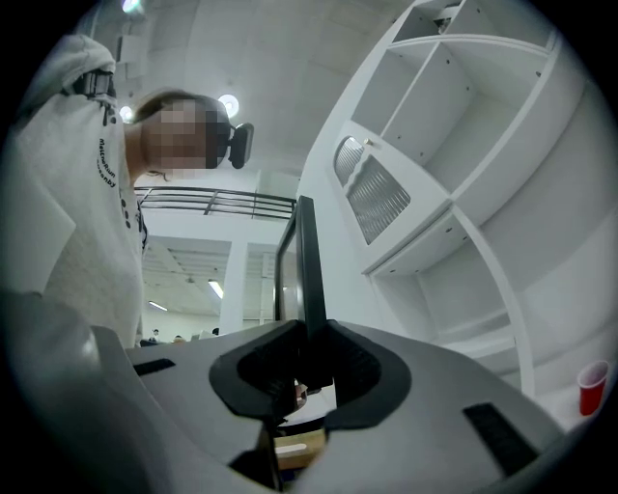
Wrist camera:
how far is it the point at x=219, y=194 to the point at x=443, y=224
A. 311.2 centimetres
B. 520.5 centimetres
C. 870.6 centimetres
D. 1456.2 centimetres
A.
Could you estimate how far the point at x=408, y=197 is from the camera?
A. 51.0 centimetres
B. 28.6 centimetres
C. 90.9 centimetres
B.
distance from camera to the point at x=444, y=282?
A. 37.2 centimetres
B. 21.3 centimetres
A.
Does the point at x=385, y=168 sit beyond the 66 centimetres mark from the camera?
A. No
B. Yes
A.
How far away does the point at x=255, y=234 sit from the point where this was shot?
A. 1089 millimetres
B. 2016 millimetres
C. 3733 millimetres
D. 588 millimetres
B.
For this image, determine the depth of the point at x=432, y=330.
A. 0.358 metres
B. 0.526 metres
A.
